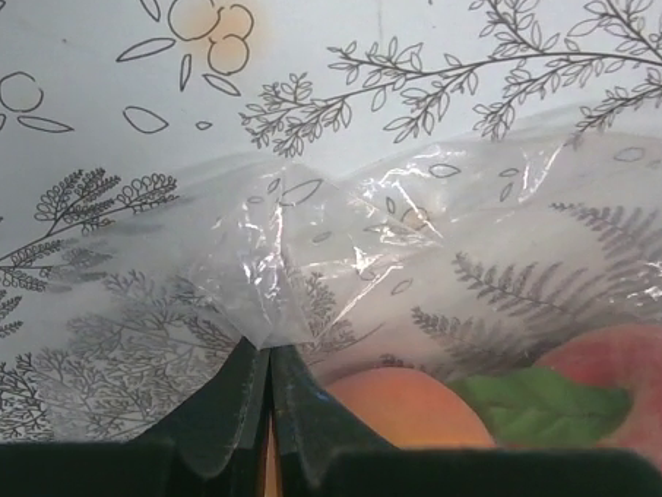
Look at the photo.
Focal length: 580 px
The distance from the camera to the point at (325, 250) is 0.146 meters.
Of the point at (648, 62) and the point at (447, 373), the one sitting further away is the point at (447, 373).
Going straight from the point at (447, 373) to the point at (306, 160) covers 0.091 meters.
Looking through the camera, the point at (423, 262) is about 0.158 meters away.
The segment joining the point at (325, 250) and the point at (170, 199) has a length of 0.041 meters.
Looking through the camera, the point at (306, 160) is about 0.132 meters away.
